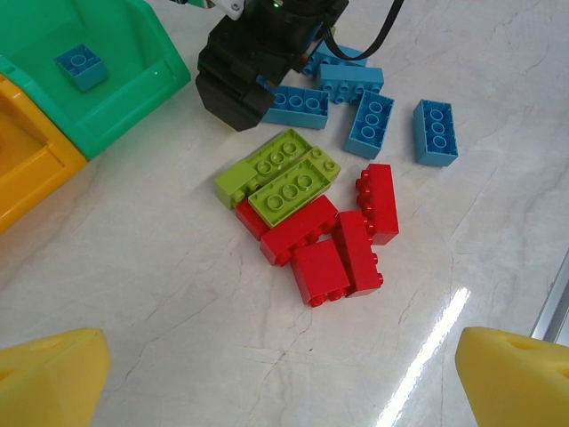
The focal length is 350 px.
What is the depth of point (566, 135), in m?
0.377
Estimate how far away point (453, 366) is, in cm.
27.1
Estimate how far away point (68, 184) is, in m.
0.301
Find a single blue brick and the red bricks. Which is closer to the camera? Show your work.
Single blue brick: pixel (80, 67), depth ≈ 32.1 cm
Red bricks: pixel (338, 240), depth ≈ 27.8 cm
Compare the depths: 27.8 < 32.1
Closer to the camera: red bricks
